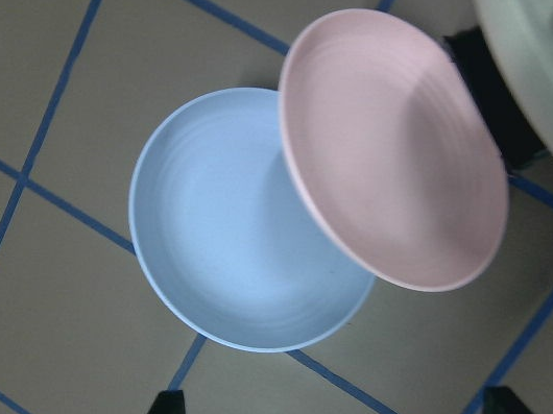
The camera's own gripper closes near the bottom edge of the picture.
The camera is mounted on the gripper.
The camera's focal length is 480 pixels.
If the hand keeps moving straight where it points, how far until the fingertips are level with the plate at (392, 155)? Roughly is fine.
196 millimeters

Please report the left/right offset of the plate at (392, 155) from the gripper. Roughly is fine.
right by 57 millimeters

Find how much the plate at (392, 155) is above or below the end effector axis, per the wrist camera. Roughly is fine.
up by 85 millimeters

